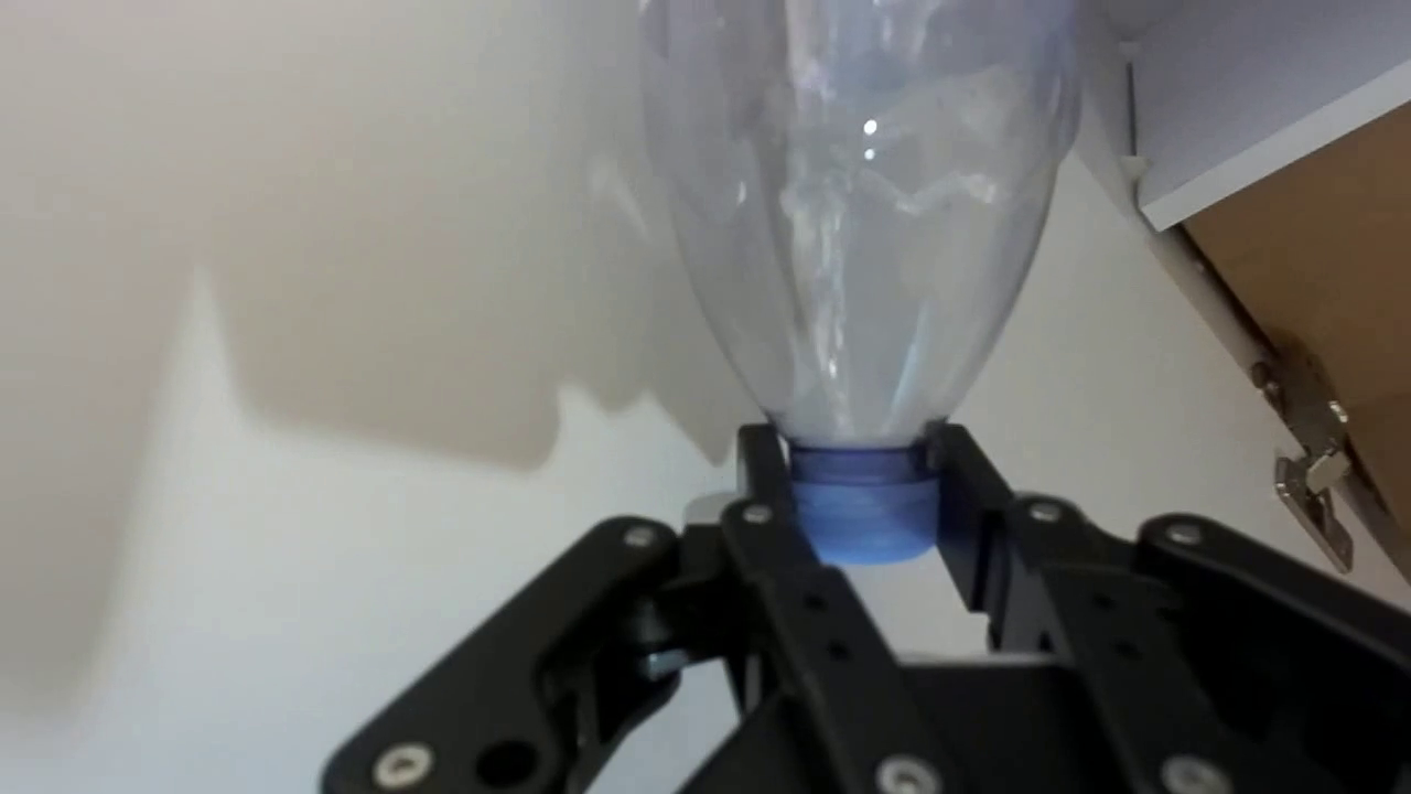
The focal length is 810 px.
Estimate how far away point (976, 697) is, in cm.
9.0
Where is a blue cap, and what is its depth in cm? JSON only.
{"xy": [864, 489], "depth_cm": 15.3}
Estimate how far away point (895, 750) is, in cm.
7.2
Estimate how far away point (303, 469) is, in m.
0.147
